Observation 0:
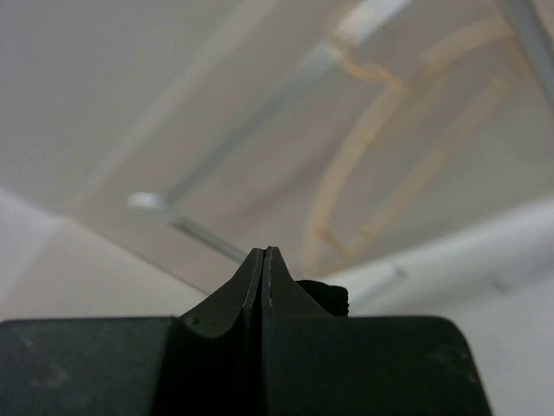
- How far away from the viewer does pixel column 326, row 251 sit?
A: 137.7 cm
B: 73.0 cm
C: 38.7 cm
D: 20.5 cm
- C
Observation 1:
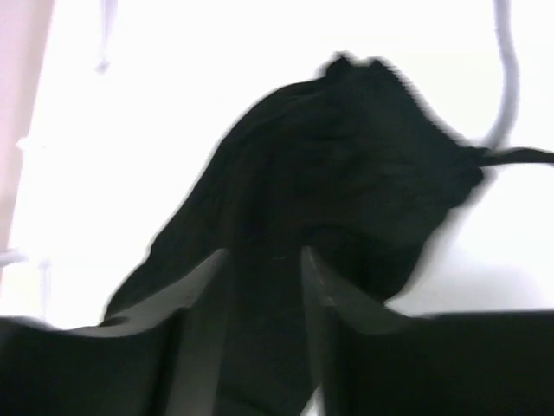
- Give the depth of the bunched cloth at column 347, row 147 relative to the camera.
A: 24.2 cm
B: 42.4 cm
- A
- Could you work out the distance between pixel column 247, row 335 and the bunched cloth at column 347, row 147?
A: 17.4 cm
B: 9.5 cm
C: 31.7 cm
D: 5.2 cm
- A
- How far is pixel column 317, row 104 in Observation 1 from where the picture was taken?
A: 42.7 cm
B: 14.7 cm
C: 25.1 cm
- C
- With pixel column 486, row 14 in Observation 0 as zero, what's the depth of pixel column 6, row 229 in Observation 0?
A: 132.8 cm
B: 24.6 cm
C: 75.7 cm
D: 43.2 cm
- D
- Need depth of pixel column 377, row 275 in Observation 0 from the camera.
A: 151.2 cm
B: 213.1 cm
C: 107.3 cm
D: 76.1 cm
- D
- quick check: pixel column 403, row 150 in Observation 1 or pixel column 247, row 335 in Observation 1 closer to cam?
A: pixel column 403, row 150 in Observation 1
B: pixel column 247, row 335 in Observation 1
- A
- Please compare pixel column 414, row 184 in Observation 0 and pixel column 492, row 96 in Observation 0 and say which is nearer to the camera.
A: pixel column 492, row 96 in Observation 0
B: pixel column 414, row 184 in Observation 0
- A
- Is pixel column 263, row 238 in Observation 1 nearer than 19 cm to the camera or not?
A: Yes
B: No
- B
